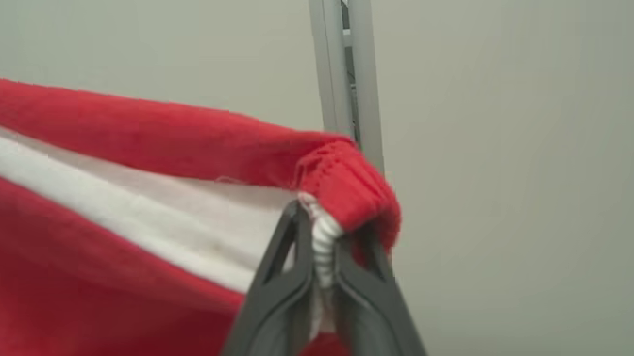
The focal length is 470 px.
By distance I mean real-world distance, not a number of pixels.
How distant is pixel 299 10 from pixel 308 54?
0.185 ft

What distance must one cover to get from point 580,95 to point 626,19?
0.083m

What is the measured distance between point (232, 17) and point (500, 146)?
1.296ft

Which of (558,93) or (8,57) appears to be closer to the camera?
(558,93)

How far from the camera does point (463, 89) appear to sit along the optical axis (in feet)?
1.771

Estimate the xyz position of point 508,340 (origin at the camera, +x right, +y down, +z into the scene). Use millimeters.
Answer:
(239, 203, 581)

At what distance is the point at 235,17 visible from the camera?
0.645m

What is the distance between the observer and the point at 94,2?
74.9cm

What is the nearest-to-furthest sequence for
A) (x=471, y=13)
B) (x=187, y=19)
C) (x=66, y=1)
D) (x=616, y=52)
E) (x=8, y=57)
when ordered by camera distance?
(x=616, y=52), (x=471, y=13), (x=187, y=19), (x=66, y=1), (x=8, y=57)

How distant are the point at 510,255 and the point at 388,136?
207 millimetres

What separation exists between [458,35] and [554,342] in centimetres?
38.1

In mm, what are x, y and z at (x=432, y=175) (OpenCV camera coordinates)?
(143, -3, 580)

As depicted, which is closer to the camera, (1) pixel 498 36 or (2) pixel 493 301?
(1) pixel 498 36

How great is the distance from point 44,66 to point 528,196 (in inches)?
32.60

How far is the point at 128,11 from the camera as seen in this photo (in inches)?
28.50

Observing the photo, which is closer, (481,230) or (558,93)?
(558,93)

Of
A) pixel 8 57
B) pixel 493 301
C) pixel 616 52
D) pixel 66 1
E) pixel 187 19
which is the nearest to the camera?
pixel 616 52

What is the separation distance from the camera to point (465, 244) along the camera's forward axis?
0.581 metres

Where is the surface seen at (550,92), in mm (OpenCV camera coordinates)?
(251, -92, 497)

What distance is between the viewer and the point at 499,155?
537 millimetres

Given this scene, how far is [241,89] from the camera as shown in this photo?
668 mm

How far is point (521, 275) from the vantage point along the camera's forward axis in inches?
21.88

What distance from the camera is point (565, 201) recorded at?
514mm
